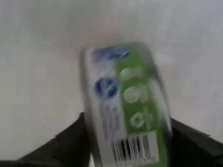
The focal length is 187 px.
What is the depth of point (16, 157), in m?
0.185
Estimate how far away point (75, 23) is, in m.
0.128
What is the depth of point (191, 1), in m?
0.129
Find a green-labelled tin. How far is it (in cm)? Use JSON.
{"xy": [126, 115], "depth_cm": 7.6}
